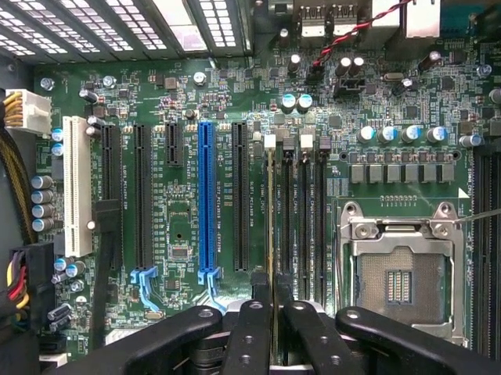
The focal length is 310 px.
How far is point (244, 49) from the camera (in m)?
0.184
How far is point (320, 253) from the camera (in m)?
0.189
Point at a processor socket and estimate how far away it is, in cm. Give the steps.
Pixel: (400, 274)
Endpoints: (336, 272), (464, 273)
Span in pixels = √((464 - 336)² + (273 - 272)²) = 128 px
Real span ≈ 7.7 cm
Depth = focal length × real span / span in pixels = 310 × 7.7 / 128 = 18.6 cm
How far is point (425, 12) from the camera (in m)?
0.156
